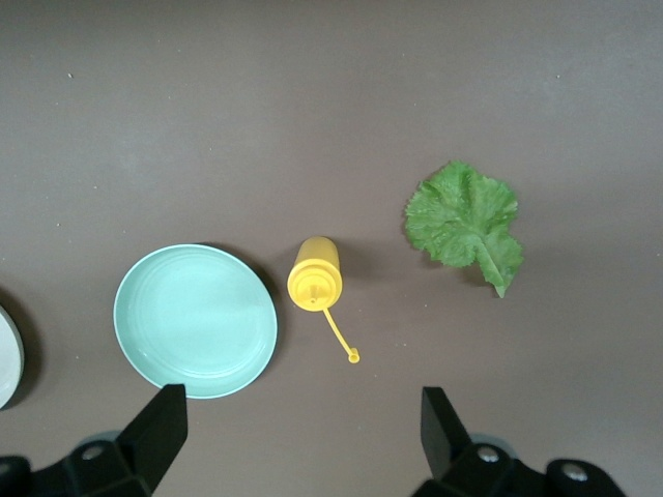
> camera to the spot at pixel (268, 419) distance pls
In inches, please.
around 21.0 inches
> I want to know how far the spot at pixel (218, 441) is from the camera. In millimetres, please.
around 543 millimetres
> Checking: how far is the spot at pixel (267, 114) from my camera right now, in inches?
around 17.8 inches
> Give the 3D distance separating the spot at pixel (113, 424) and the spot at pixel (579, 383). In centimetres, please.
around 62.1 centimetres
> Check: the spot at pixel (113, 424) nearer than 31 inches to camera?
yes
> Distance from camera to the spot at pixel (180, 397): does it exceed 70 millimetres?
yes
